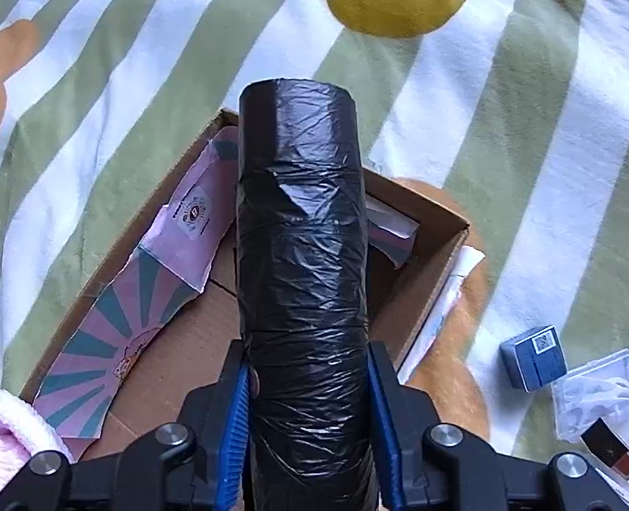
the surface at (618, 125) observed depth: 276 mm
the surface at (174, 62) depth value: 365 mm
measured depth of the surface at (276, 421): 100 mm
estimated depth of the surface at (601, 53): 308 mm
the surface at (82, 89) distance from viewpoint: 375 mm
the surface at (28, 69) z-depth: 374 mm
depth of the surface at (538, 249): 296 mm
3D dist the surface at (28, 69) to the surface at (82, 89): 95 mm
